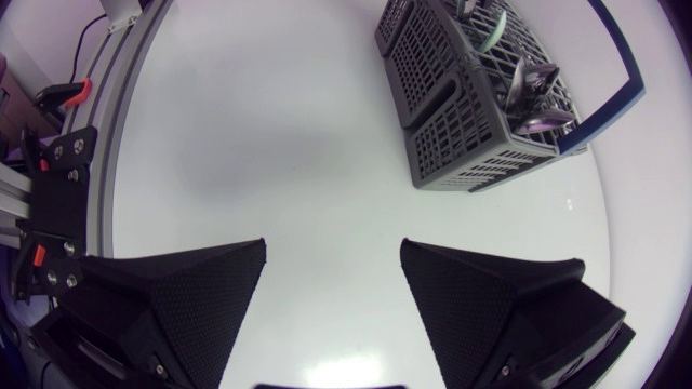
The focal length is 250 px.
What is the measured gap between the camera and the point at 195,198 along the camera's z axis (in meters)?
0.183

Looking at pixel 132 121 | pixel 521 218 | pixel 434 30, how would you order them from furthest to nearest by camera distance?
1. pixel 521 218
2. pixel 132 121
3. pixel 434 30

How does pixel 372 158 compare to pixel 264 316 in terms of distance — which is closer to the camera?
pixel 264 316

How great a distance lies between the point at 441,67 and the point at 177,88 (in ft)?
0.825

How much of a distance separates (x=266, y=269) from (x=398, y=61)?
0.762 ft

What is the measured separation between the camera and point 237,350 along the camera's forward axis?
15.4cm

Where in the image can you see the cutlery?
[544,122]

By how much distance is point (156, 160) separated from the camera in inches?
7.22

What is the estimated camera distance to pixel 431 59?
0.170 meters

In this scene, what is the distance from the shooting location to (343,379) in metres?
0.160

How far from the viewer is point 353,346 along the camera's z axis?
0.562 ft

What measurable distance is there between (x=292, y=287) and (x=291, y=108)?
15.8 centimetres

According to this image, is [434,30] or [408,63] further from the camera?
[408,63]

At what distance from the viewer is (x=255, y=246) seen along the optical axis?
0.340 ft

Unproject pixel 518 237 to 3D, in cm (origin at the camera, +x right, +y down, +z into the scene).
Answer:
(21.9, 6.6, 23.0)

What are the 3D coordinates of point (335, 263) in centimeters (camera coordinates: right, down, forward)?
(0.0, 6.5, 18.9)

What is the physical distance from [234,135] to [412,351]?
0.254 meters

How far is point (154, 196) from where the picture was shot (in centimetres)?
17.5
